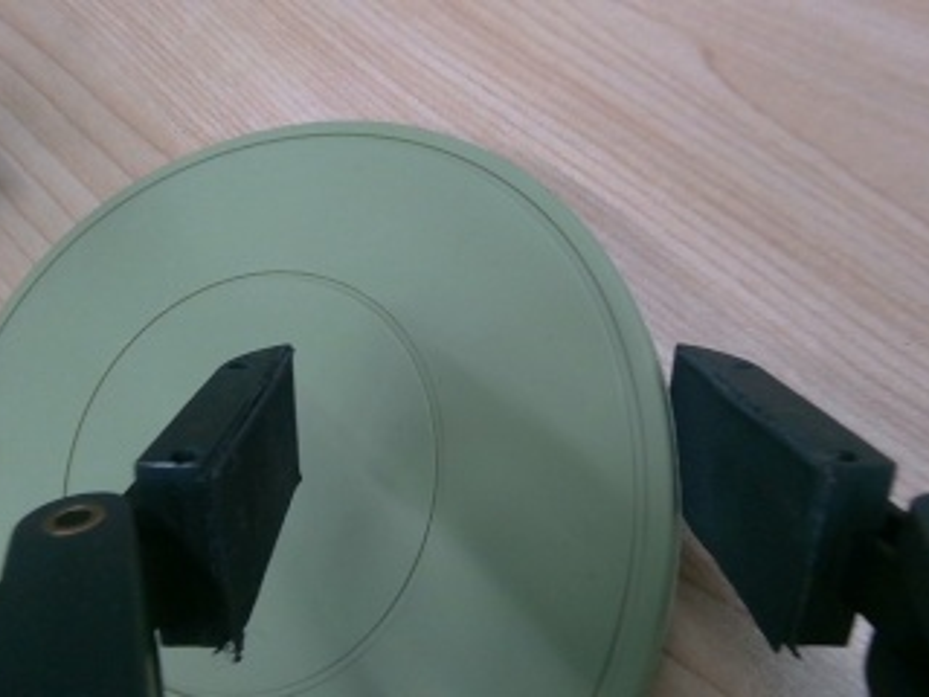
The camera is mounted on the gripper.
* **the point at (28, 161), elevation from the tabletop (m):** 0.00
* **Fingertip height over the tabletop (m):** 0.02
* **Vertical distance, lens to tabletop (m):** 0.13
